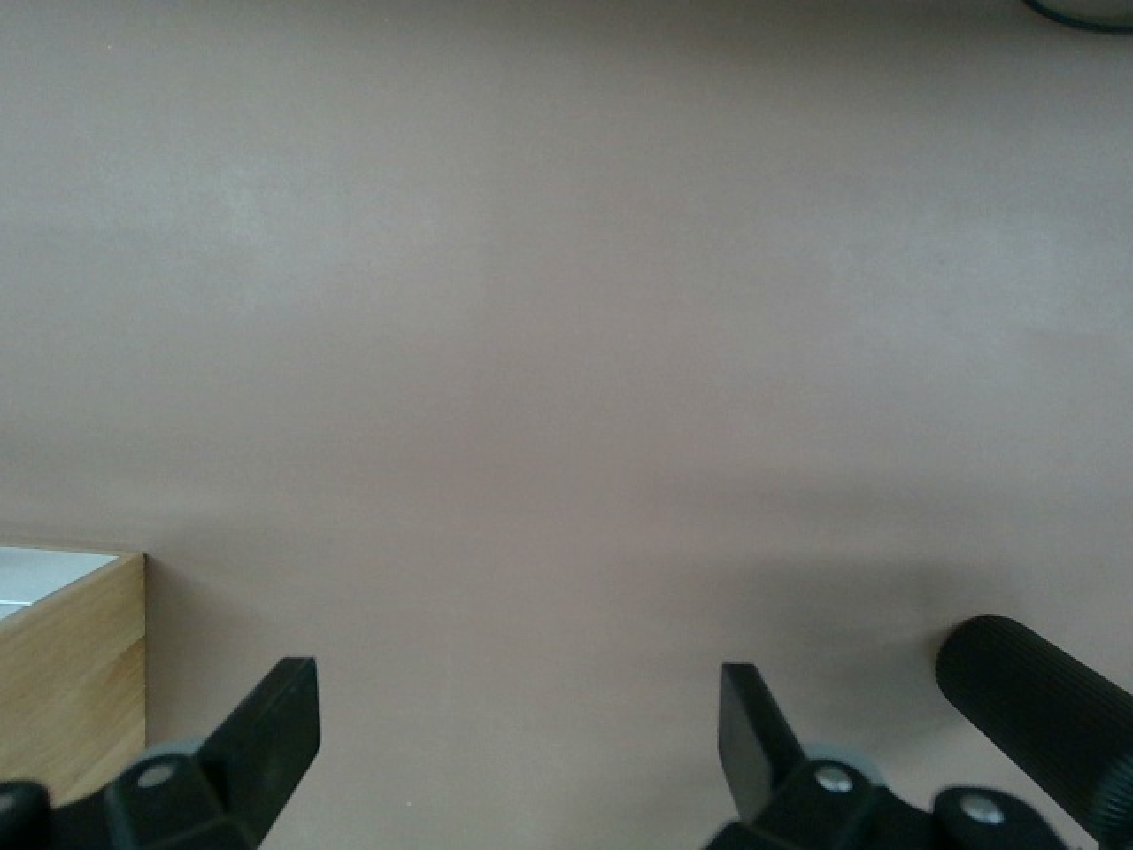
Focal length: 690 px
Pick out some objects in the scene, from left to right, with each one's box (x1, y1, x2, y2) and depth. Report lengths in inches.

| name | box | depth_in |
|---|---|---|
| wooden box | [0, 547, 145, 806] | 19.5 |
| black textured cylinder | [936, 616, 1133, 846] | 19.2 |

